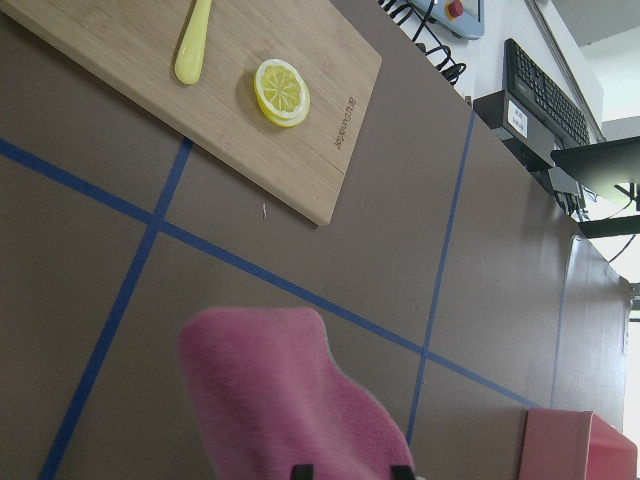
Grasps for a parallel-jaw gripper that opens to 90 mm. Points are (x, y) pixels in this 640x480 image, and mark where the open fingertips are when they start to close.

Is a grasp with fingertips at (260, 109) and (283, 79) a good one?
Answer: No

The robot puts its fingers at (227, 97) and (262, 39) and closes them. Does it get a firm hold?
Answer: No

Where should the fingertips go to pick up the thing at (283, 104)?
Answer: [[253, 54], [295, 136]]

